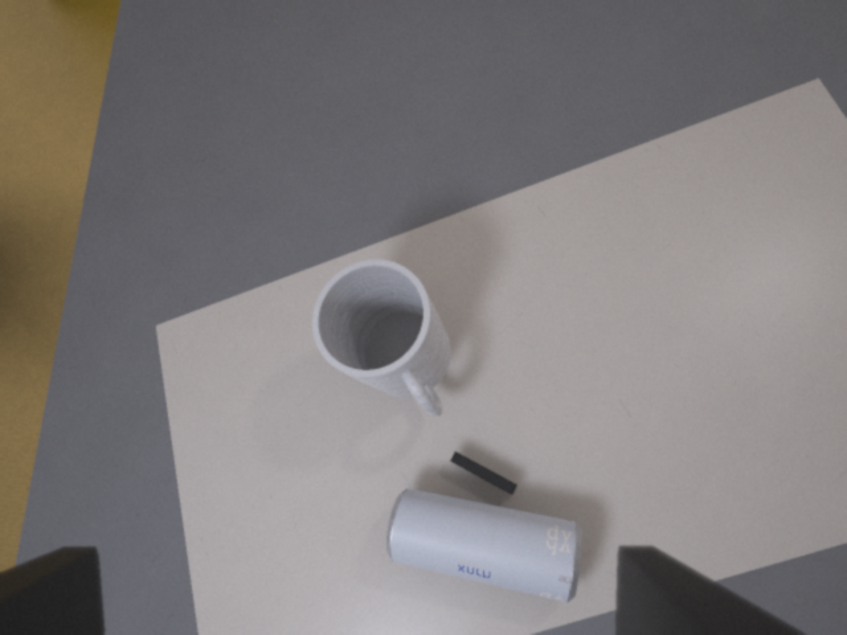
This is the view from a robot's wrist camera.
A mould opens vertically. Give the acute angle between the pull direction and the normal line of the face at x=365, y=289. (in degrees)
89°

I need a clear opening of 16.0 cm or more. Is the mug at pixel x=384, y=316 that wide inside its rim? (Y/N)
N

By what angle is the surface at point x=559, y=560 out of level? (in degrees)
3°

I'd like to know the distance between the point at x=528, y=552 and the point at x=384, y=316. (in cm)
22.0 cm

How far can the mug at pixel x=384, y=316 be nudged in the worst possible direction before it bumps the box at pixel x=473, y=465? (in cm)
3.3 cm

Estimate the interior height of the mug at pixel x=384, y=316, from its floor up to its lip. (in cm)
10.4 cm

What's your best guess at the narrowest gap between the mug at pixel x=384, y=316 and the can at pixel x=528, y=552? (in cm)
5.8 cm

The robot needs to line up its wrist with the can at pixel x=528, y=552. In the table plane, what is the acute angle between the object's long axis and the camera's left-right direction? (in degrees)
11°

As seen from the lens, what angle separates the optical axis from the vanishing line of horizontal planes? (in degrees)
69°

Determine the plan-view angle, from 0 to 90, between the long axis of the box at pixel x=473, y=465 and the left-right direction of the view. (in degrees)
28°

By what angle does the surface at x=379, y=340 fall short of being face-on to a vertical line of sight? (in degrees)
1°

